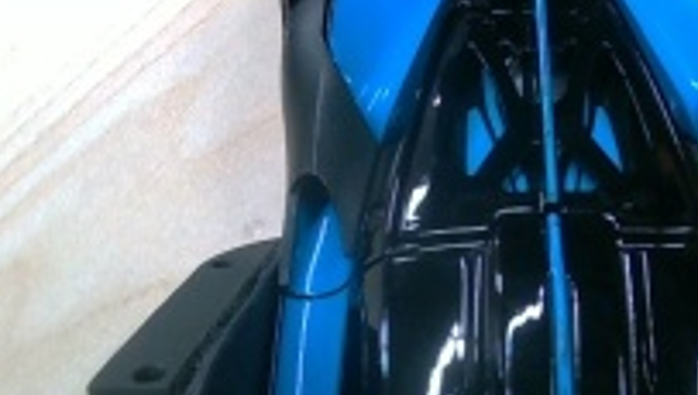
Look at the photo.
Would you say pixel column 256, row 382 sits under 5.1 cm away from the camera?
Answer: No.
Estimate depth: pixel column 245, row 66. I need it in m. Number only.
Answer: 0.135
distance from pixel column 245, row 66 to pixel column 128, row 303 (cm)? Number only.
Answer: 4.5
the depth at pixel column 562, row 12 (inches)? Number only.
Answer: 3.4
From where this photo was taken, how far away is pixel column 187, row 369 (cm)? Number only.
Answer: 6.7
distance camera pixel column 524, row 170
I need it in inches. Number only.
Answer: 3.2
